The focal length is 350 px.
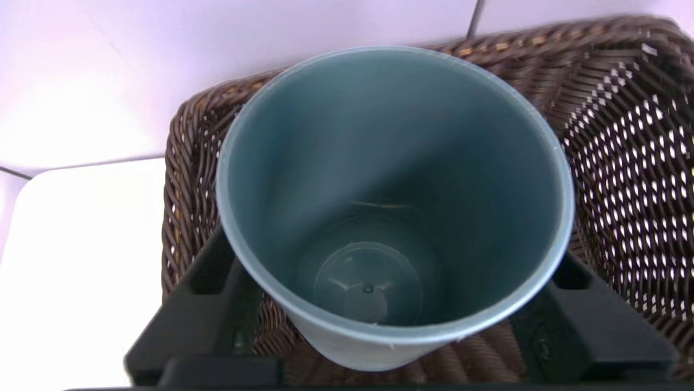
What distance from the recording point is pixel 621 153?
0.226 metres

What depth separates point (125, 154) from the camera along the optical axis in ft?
1.046

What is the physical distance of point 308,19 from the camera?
19.0cm

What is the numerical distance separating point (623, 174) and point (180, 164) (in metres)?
0.276

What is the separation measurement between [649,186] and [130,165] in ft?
1.329

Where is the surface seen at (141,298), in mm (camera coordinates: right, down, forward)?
(-168, 83, 285)

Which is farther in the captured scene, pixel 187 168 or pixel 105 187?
pixel 105 187

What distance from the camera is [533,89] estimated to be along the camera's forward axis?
0.756 feet

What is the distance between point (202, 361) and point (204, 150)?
0.171m

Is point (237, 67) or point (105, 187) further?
point (105, 187)

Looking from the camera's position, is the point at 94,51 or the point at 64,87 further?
the point at 64,87

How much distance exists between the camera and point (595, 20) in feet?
0.658

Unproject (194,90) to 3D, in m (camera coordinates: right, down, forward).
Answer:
(-0.104, -0.073, 0.239)

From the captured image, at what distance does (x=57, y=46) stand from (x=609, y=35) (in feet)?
1.017

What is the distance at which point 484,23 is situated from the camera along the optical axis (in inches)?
7.89

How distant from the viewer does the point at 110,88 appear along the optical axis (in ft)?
0.753

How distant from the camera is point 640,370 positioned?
0.064m

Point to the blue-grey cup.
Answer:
[390, 163]
